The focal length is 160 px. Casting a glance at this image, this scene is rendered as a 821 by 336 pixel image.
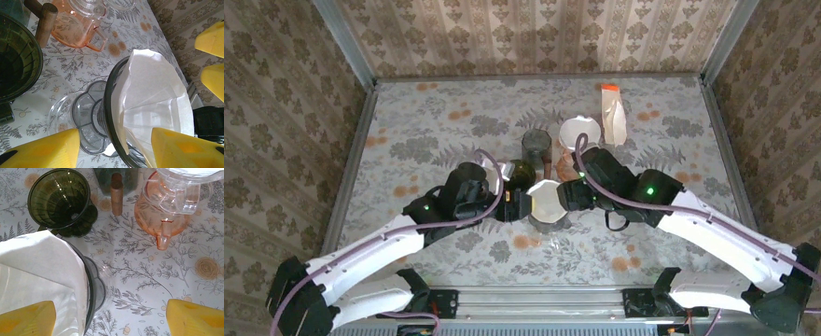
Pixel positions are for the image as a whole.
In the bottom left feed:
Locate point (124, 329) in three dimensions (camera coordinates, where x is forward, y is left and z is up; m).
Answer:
(0.282, -0.022, -0.136)

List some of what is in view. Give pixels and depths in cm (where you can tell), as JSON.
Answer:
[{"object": "wooden handle", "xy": [116, 194], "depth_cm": 23.5}, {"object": "green dripper", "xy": [60, 198], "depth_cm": 29.7}, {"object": "filter", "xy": [30, 267], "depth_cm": 14.7}, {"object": "pink glass server", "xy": [161, 218]}]

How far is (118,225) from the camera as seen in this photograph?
31.5cm

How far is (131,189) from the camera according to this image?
0.315 meters

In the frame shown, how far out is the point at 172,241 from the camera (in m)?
0.297

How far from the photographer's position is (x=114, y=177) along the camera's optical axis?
24.9 cm

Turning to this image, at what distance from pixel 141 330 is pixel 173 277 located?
10.8 cm

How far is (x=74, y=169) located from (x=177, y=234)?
0.262m

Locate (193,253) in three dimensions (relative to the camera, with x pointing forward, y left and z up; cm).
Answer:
(28.9, -14.6, -0.3)

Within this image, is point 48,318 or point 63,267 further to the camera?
point 63,267

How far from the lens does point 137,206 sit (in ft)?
1.009

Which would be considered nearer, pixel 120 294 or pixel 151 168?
pixel 120 294

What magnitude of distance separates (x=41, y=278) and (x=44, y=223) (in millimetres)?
125

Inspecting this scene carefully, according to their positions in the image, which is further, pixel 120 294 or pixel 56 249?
pixel 120 294

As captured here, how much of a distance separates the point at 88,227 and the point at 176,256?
0.175 metres

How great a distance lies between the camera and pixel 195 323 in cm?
6.7

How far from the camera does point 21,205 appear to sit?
351 millimetres

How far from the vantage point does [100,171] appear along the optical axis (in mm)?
255
